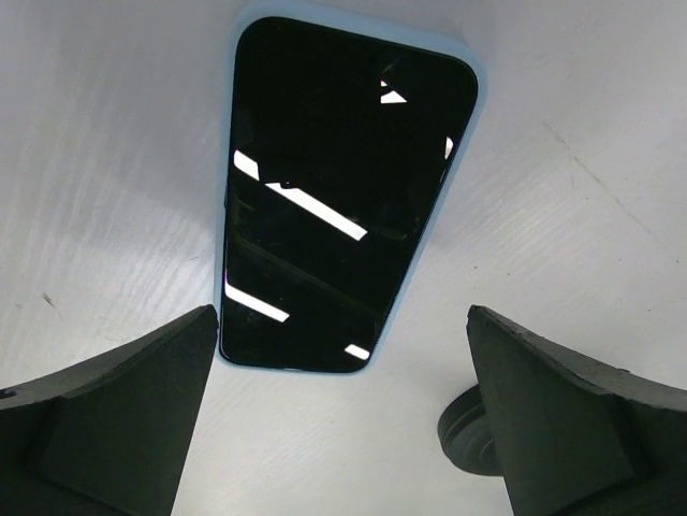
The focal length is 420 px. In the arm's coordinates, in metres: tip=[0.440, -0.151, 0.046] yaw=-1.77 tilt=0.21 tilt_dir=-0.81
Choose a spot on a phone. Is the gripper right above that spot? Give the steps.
Phone: at (354, 110)
Spot straight below the gripper: (333, 263)
Offset right in the picture: about 0.007 m
Offset up in the picture: about 0.063 m
Picture right, in the arm's axes = (cos(yaw), sin(yaw)) = (cos(-1.77), sin(-1.77)) = (-0.198, -0.980)
Picture up, in the arm's axes = (-sin(yaw), cos(yaw)) = (0.980, -0.198)
Move = offset right * picture right + offset up * picture up = 0.007 * (-0.198, -0.980) + 0.063 * (0.980, -0.198) = (0.060, -0.019) m
New position = tip + move = (0.440, -0.151) + (0.060, -0.019) = (0.500, -0.170) m
Length of the move = sqrt(0.060^2 + (-0.019)^2) = 0.063 m
Lined up (within 0.02 m)? 0.063 >= 0.02, so no
